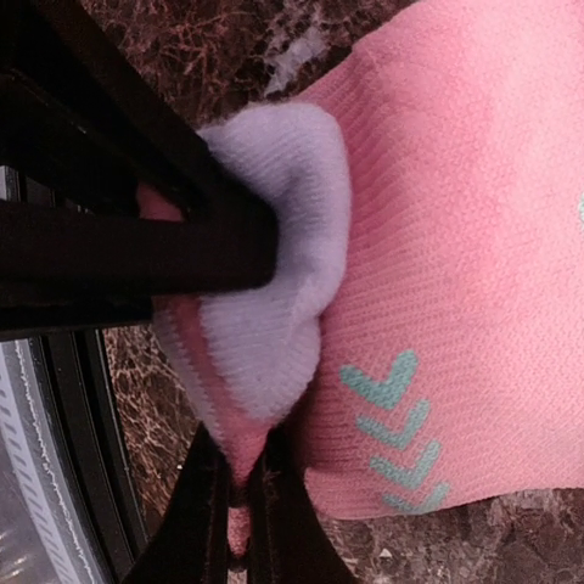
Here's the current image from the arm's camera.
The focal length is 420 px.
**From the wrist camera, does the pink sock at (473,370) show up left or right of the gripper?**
right

